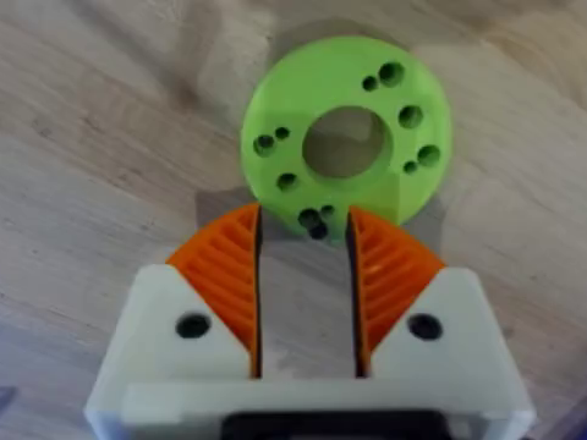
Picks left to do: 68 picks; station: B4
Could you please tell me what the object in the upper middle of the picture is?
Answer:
A green disk with holes
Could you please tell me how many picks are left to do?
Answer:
68 picks
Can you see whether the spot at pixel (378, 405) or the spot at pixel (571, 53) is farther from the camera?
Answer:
The spot at pixel (571, 53)
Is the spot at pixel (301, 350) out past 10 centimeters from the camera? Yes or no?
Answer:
Yes
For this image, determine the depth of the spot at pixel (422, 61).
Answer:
19.6 centimeters
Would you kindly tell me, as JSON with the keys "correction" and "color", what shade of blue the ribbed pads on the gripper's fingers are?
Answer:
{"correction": "The ribbed pads are not blue; they are orange.", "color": "orange"}
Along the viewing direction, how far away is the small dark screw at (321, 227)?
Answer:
20.8 centimeters
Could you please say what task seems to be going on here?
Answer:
The gripper seems to be lining up to pick up a round green part from a wooden surface.
